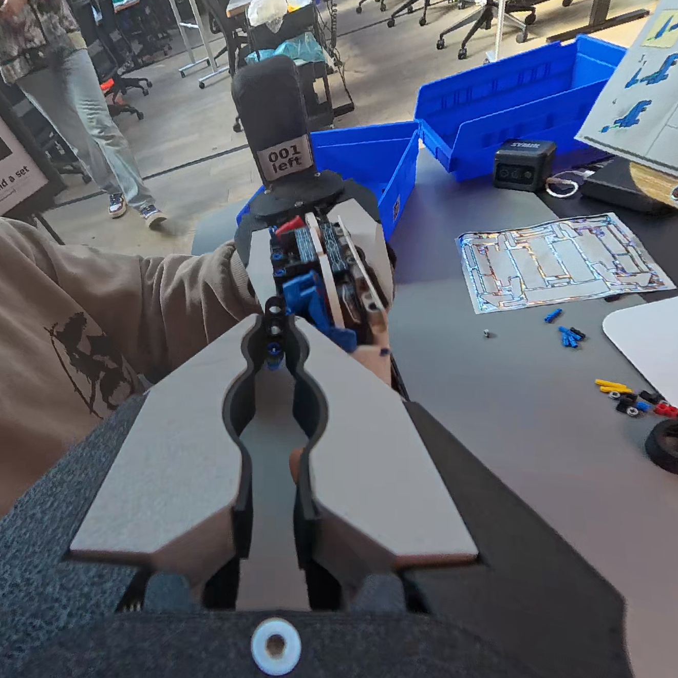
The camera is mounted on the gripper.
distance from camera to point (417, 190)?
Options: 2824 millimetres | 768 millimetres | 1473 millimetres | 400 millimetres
768 millimetres
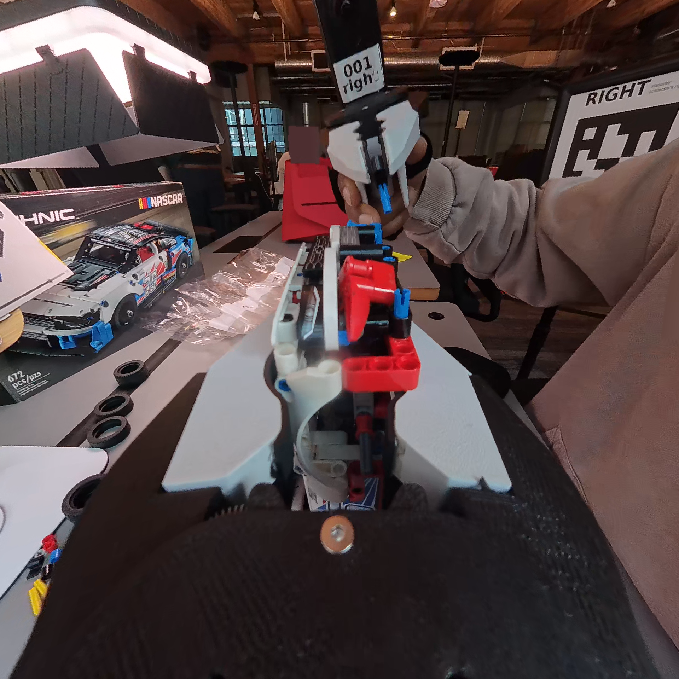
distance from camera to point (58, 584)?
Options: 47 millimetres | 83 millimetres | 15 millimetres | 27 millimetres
47 millimetres
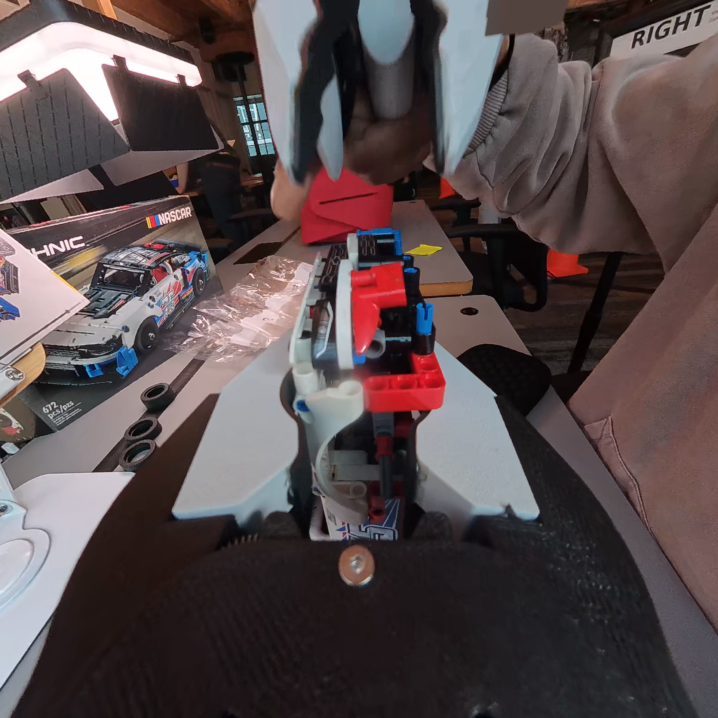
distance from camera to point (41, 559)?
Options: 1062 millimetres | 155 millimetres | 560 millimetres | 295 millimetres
295 millimetres
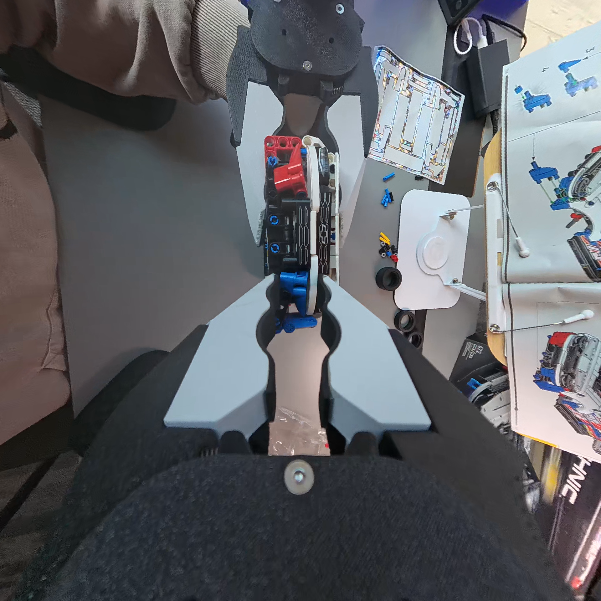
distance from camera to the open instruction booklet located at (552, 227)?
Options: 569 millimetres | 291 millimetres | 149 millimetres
291 millimetres
